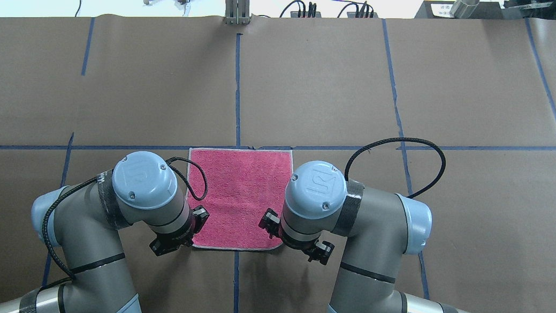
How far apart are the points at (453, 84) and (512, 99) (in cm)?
14.6
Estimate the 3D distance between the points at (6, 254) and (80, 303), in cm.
42.9
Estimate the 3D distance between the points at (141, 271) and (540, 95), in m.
1.070
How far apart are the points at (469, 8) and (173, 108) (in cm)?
89.5
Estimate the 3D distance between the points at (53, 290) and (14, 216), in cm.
41.9
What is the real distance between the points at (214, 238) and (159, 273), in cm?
13.8
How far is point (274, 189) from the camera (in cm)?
53.5
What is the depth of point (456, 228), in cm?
82.8
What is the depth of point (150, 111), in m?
0.933
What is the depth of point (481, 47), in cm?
101.8
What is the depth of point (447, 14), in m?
1.081
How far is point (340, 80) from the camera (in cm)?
97.4
